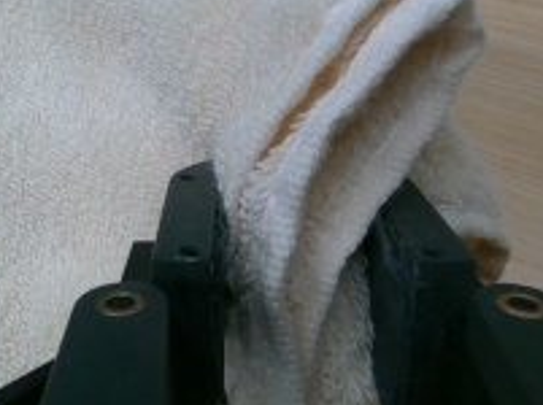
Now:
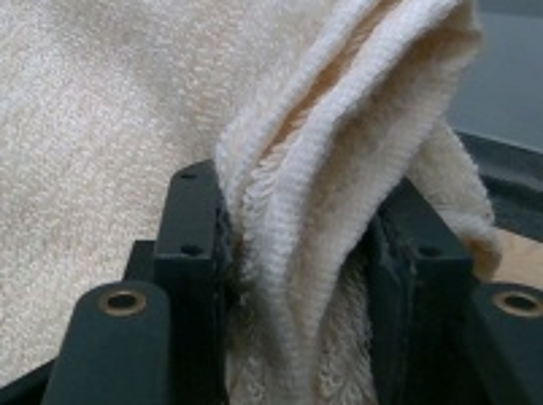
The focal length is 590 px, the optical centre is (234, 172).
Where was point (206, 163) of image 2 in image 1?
moved
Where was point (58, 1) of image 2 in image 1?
moved
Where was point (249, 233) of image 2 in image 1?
moved
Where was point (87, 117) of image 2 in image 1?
moved
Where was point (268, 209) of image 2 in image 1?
moved
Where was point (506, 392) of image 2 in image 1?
on the gripper
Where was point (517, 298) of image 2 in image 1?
on the gripper
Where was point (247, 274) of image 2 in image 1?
moved
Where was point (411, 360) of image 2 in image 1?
on the gripper
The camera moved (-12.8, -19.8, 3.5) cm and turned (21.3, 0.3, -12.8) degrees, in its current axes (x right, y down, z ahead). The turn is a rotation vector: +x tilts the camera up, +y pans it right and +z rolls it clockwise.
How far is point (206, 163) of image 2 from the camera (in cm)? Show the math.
Same point in image 1: it moved, so can't triangulate
Depth by eye ≈ 9.5 cm
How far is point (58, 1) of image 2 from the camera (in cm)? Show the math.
Same point in image 1: it moved, so can't triangulate
Depth by eye ≈ 11.6 cm
